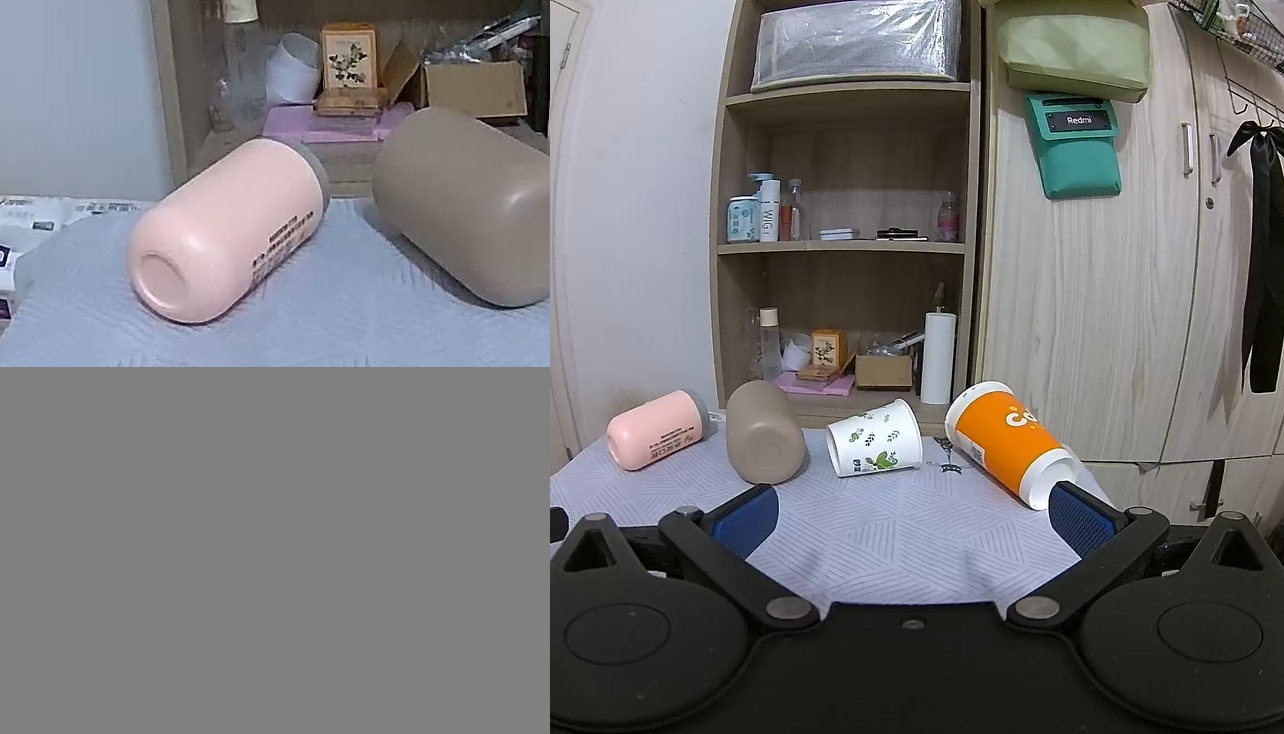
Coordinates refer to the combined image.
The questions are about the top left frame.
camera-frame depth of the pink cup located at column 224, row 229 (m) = 0.355
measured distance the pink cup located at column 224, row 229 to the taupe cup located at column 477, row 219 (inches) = 4.6
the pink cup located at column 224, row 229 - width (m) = 0.061
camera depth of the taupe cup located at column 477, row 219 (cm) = 33.6
